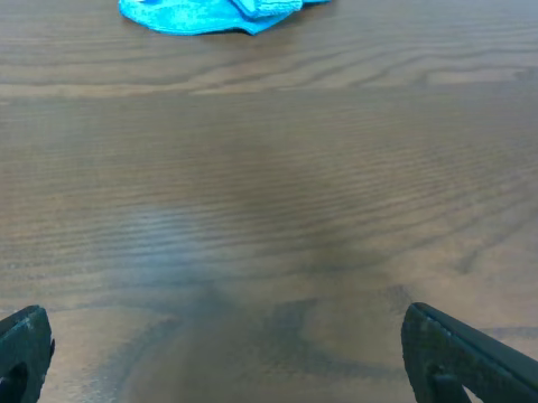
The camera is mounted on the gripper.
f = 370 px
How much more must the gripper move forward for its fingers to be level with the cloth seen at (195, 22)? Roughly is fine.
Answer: 12 inches
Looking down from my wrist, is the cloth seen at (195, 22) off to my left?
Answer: Yes
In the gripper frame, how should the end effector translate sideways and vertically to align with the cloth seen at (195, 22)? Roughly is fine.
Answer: Left: 1 inch, up: 3 inches
